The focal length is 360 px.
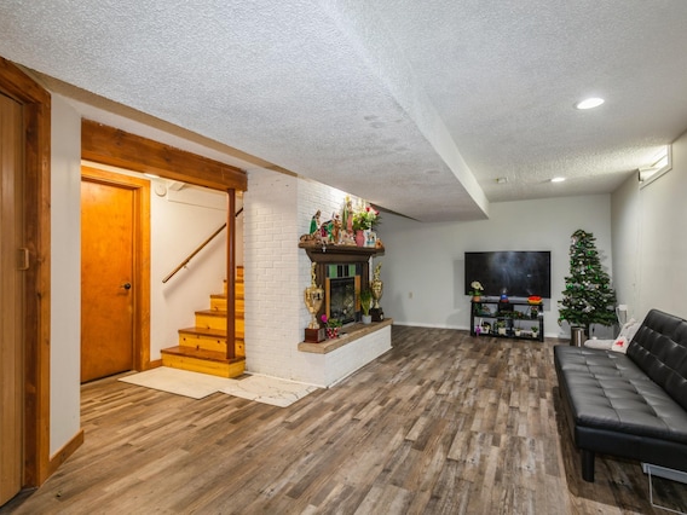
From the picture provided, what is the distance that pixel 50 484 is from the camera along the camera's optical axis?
218 cm

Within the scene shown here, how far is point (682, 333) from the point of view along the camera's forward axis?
268cm

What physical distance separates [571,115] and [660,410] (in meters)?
2.07

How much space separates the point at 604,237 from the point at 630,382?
417cm

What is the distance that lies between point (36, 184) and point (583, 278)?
21.0 feet

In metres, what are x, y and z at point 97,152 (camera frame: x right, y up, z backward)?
(-1.92, 0.82, -2.85)

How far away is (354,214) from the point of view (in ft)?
16.4

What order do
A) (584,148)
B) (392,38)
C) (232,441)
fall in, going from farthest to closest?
(584,148) > (232,441) > (392,38)

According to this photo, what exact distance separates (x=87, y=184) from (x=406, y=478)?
4.27 m

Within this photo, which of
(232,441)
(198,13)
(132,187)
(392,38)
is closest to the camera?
(198,13)

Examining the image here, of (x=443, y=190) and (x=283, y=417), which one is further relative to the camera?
(x=443, y=190)

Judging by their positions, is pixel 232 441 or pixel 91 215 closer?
pixel 232 441

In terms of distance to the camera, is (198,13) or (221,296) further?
(221,296)

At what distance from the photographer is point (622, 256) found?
17.1ft

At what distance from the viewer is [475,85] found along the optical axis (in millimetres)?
2281

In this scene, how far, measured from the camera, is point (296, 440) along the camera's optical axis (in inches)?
108

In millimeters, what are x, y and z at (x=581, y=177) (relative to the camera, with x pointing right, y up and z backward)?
(3081, 1043, -4730)

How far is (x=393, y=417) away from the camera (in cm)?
313

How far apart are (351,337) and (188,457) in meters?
2.26

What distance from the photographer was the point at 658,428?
197cm

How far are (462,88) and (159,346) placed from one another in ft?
14.4

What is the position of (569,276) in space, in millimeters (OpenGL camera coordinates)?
(3861, -320, -6246)

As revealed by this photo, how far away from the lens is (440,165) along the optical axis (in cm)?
303
